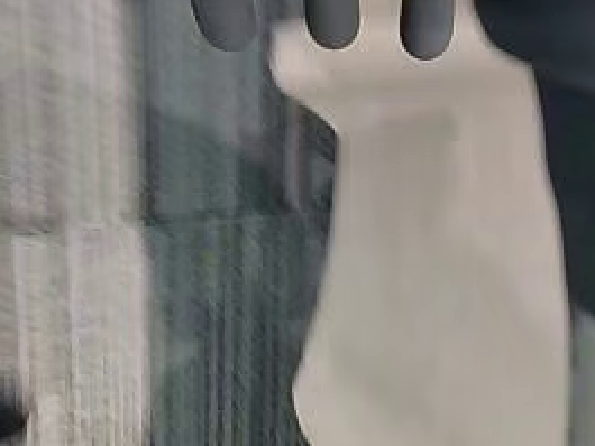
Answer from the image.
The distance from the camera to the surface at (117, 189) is 62.5 centimetres.
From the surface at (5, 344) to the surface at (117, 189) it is 16.0 centimetres.
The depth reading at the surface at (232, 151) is 65.4 centimetres.
